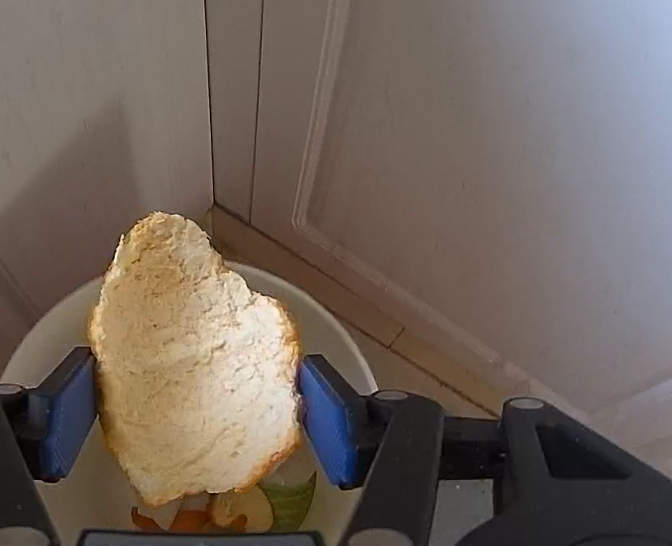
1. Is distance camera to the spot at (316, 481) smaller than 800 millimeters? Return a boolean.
True
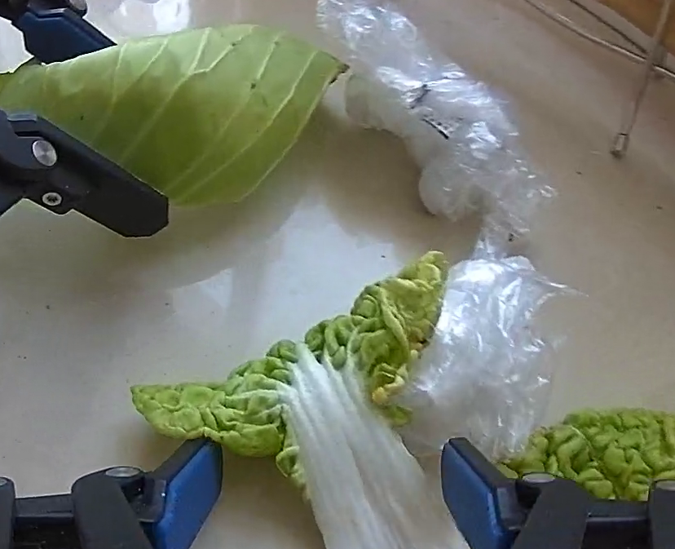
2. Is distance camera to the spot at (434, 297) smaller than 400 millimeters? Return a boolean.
True
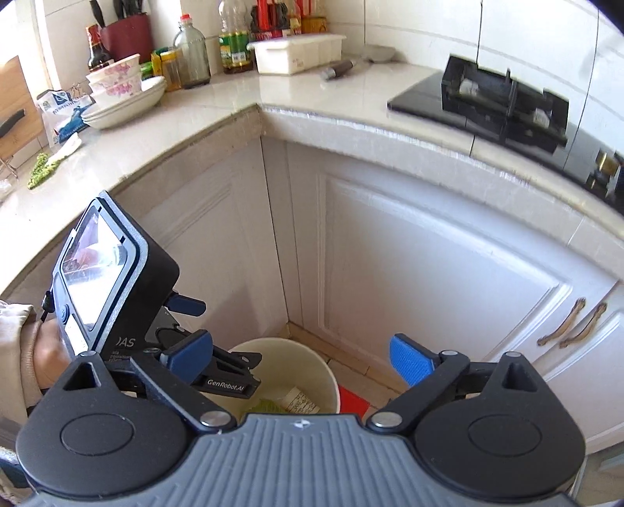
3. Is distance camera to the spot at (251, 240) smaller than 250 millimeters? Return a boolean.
False
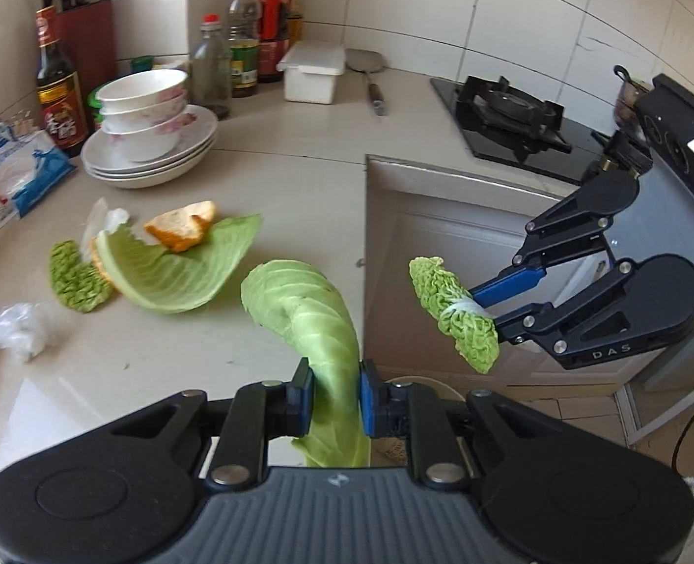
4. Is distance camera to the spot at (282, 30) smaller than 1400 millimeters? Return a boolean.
True
